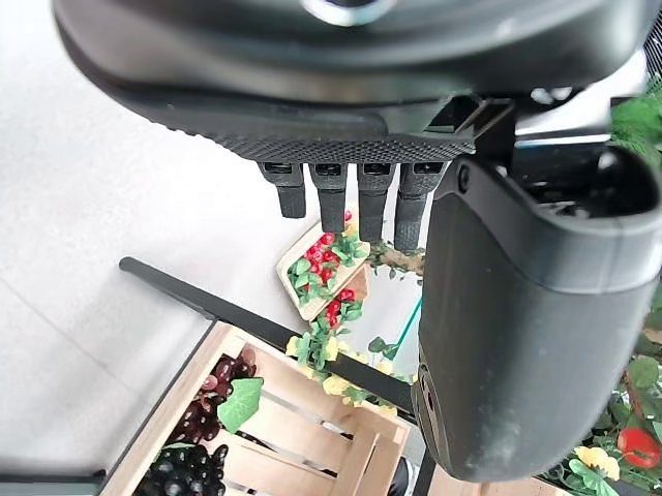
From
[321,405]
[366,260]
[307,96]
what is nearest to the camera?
[307,96]

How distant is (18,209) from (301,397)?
51.3 cm

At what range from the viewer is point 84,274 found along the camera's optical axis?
553 millimetres

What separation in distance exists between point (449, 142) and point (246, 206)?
80.5 cm

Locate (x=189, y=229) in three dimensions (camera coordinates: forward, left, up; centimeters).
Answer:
(70.2, 36.1, 6.1)

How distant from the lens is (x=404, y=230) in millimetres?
149

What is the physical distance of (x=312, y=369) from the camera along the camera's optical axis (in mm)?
392

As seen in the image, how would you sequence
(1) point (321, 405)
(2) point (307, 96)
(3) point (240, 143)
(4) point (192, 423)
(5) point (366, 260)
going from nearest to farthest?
(2) point (307, 96) < (3) point (240, 143) < (4) point (192, 423) < (1) point (321, 405) < (5) point (366, 260)

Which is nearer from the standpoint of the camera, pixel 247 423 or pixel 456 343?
pixel 456 343

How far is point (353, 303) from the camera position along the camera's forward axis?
1234 millimetres

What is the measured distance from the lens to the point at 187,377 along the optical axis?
0.385 meters

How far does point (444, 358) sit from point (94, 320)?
0.720 m

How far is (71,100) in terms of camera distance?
0.480m

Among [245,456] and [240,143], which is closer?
[240,143]

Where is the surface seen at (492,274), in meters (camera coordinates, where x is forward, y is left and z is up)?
(0.056, -0.025, -0.003)

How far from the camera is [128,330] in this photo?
0.643 m

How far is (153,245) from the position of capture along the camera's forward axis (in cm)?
64.3

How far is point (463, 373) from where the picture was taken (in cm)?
6.9

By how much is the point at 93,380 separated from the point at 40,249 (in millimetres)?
278

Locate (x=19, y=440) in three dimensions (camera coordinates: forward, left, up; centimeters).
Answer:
(51.8, 56.9, -31.6)

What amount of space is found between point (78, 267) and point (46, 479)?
1.273ft

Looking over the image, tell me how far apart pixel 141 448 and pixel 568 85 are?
1.528 ft

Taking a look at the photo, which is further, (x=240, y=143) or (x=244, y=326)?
(x=244, y=326)
